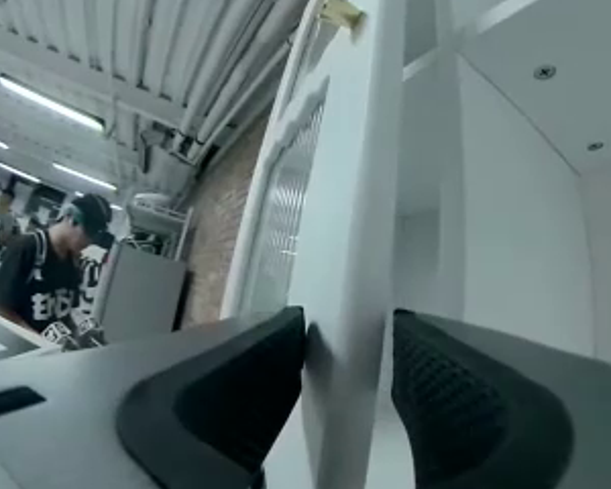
Prompt: whats closer to the camera point column 235, row 49 or point column 218, row 166
Response: point column 235, row 49

Prompt: Measure point column 190, row 245 to point column 153, row 320, straight line. Use meters. Digits only.
Response: 0.82

Prompt: In this image, is point column 204, row 312 over 1 m away from the camera? (yes/no)
Response: yes

Prompt: Which sits closer to the camera, point column 212, row 92 or point column 190, row 245, in this frame?
Response: point column 212, row 92

